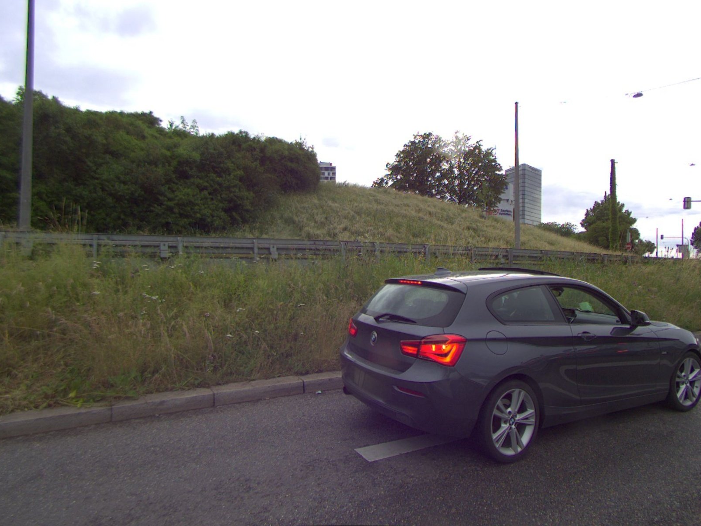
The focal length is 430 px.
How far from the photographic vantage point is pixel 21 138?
1736 centimetres

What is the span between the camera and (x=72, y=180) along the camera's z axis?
20.1 meters

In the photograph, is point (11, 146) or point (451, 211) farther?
point (451, 211)

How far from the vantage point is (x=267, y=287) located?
6379 millimetres

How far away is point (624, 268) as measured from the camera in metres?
10.7

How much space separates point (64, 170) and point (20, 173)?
8.93 ft

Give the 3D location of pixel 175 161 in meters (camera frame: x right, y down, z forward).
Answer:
(-9.22, -5.14, 22.81)

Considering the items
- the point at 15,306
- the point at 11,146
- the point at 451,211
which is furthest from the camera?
the point at 451,211

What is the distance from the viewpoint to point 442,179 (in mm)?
51698

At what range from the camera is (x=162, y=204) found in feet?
70.2

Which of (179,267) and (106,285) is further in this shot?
(179,267)

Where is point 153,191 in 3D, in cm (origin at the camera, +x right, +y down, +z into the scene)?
(-972, -336, 2132)

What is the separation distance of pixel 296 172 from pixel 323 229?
30.5 ft

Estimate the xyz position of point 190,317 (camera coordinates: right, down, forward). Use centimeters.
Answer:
(-202, 66, 546)

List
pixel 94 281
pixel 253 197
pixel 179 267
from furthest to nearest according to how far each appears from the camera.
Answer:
pixel 253 197 > pixel 179 267 > pixel 94 281

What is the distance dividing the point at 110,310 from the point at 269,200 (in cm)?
2480

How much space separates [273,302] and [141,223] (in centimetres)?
1821

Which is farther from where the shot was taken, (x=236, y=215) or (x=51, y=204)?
(x=236, y=215)

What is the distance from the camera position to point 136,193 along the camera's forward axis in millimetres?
21294

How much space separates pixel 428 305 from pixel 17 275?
541cm

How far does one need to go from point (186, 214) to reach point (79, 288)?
17.4 metres

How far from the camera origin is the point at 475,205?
48076 mm

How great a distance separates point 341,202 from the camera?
107 ft
